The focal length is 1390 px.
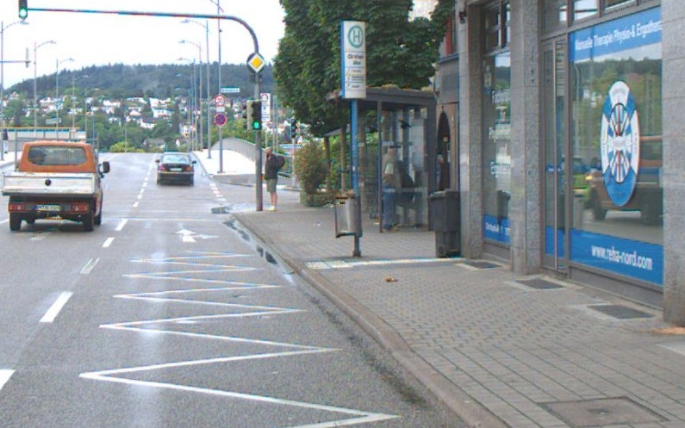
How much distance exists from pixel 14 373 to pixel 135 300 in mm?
5396

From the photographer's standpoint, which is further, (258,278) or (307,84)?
(307,84)

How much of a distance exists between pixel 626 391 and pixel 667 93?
3932 millimetres

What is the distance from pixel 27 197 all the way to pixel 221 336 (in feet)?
60.2

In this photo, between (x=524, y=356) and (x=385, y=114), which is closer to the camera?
(x=524, y=356)

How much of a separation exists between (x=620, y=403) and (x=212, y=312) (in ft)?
20.6

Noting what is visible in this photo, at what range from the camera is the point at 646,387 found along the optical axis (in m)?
9.18

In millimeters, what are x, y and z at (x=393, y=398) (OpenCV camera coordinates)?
(330, 1167, 9395)

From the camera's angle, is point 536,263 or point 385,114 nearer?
point 536,263

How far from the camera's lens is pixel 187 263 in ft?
69.8

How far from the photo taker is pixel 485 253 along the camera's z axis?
65.5 feet

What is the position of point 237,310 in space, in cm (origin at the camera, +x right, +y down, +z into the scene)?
(-110, 96, 1448)

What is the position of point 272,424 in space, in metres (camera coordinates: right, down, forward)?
(-0.42, 1.20, 8.37)

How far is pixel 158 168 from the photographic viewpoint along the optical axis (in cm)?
6217

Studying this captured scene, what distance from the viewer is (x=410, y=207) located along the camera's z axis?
28.4m

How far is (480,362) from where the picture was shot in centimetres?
1054

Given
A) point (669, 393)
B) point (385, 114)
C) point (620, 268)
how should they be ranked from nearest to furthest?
point (669, 393), point (620, 268), point (385, 114)

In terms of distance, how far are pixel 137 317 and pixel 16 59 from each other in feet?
179

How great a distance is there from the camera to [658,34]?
13.0 metres

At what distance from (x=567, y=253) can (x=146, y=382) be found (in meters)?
7.58

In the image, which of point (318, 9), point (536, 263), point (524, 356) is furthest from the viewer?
point (318, 9)

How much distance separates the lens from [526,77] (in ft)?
55.4

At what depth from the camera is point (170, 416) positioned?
8.54m
